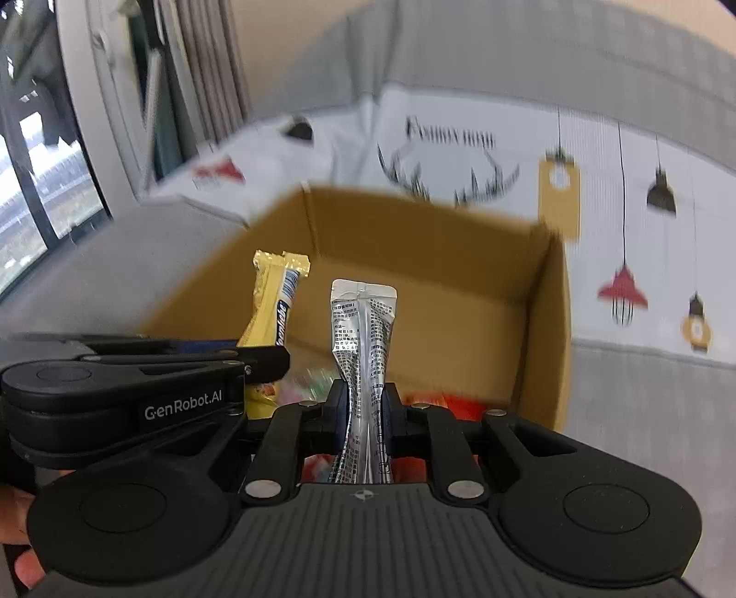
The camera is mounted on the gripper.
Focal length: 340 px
If you stretched a string from the spot at pixel column 509, row 333 straight to the spot at pixel column 238, row 70, how long would it be? [millimetres]
971 mm
Which is farther away in this picture, the spot at pixel column 238, row 70 or the spot at pixel column 248, row 441?
the spot at pixel column 238, row 70
i need the depth for the spot at pixel column 538, row 434
[millimetres]
76 mm
Depth reading at the spot at pixel column 358, row 120? [millimetres]
462 mm
Could you work out the distance between the spot at pixel column 248, row 441 and the spot at pixel column 538, row 434? [millimetres]
75 mm
What's the depth of the spot at pixel column 537, row 209 in this frame? [millimetres]
388 mm
What is the distance between the camera and the spot at pixel column 509, row 333? [millimetres]
326 mm
